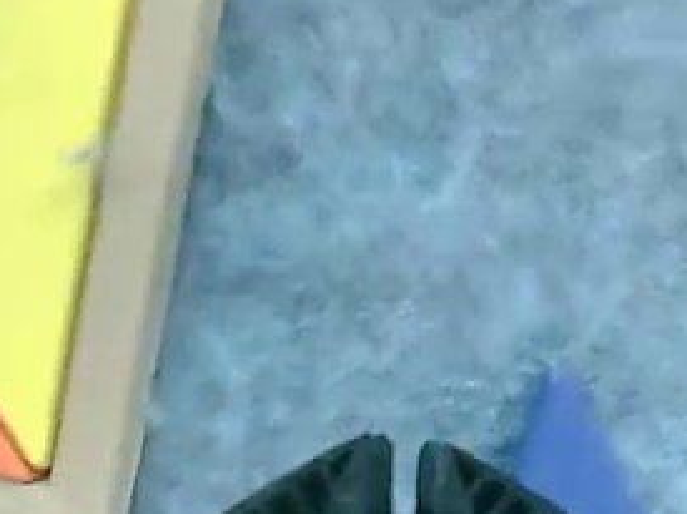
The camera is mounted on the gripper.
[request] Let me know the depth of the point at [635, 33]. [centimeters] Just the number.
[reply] 15.8
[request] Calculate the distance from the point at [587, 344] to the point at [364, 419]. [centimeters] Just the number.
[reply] 3.6
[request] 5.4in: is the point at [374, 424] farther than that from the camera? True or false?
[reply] True.
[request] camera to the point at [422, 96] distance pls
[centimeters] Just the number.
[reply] 16.6
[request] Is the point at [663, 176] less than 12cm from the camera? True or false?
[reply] False.
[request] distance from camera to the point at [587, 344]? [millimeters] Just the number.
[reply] 166
